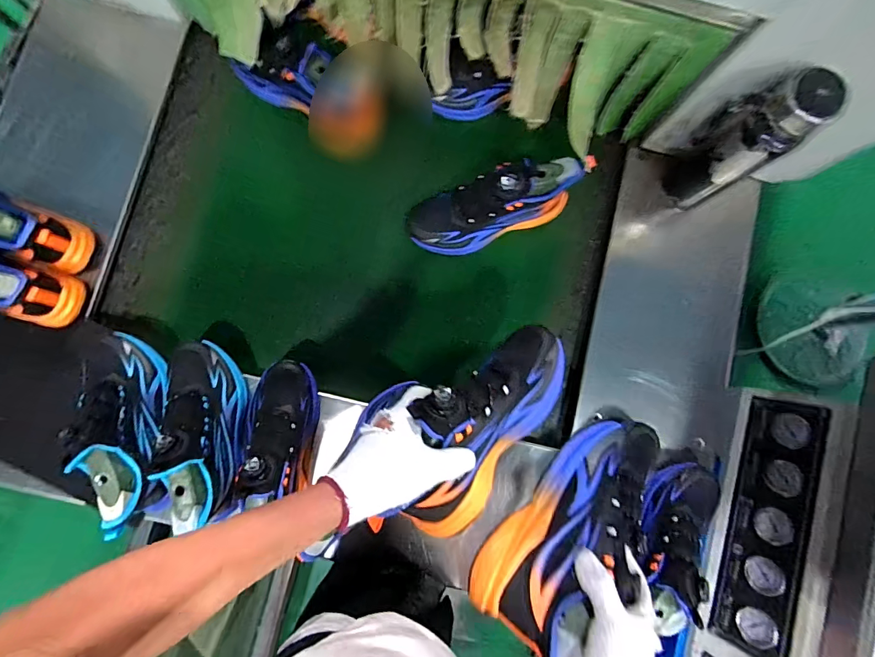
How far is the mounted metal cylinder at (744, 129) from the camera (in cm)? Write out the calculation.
Edge pixels: (662, 185), (843, 78)
Real size across the line of sight ≈ 30.3 cm
Size in the image = √((843 − 662)² + (185 − 78)²) = 210 px
Focal length ≈ 410 px
Distance from the camera = focal length × real size ÷ size in the image = 410 × 30.3 ÷ 210 = 59.2 cm
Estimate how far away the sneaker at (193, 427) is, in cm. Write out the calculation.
Edge pixels: (212, 343), (177, 535)
Real size across the line of sight ≈ 26.3 cm
Size in the image = √((212 − 177)² + (535 − 343)²) = 195 px
Distance from the camera = focal length × real size ÷ size in the image = 410 × 26.3 ÷ 195 = 55.3 cm
